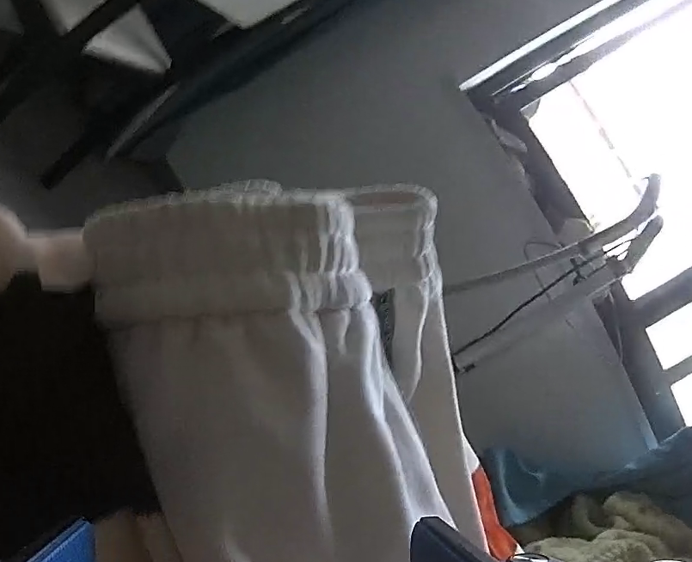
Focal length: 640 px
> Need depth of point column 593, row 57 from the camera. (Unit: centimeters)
approx. 172.4 cm
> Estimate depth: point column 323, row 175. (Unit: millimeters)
approx. 1816 mm
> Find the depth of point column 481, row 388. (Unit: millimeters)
approx. 1671 mm
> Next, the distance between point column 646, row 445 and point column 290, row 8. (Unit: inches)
approx. 55.2 in
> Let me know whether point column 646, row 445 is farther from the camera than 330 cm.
no
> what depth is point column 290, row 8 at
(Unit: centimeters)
approx. 136.5 cm
